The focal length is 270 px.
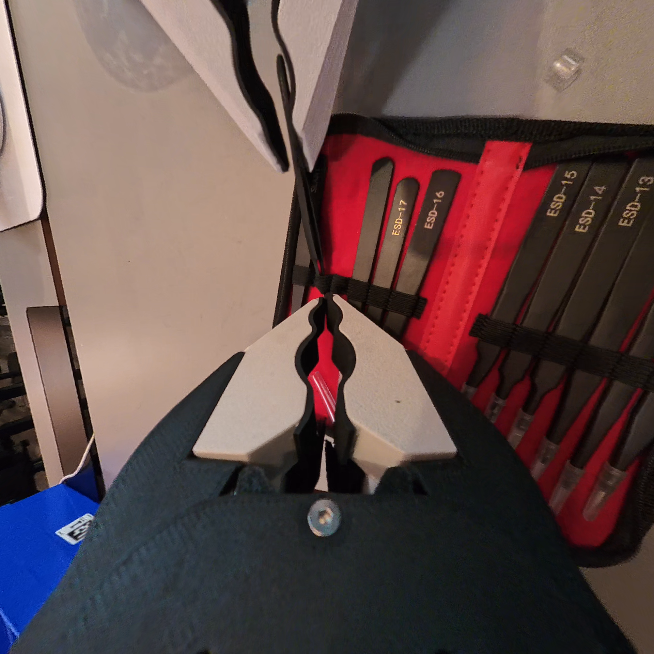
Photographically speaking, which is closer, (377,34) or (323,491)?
(377,34)

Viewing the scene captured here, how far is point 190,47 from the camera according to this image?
0.082m

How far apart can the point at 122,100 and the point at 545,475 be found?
1.165 ft

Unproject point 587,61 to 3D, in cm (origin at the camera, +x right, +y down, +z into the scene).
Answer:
(9.3, -9.5, 9.8)

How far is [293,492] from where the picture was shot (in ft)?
0.551

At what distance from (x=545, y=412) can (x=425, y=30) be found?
0.171 meters

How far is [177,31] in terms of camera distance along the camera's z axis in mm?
79

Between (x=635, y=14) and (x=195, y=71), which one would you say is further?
(x=195, y=71)

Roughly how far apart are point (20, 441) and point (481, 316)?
2619 mm

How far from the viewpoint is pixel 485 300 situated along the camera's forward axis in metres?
0.119

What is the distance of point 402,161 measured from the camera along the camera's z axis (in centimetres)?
12.5

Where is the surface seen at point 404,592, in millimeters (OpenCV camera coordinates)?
(12, 40, 41)

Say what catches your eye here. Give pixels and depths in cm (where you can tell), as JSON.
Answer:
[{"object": "blue box", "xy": [32, 552], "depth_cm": 27.4}, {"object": "small clear cap", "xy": [564, 67]}]

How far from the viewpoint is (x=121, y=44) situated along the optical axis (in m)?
0.199

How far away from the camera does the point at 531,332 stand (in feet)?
0.364

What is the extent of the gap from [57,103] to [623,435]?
1.489 feet

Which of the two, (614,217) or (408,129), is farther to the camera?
(408,129)

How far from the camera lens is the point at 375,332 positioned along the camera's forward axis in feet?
0.340
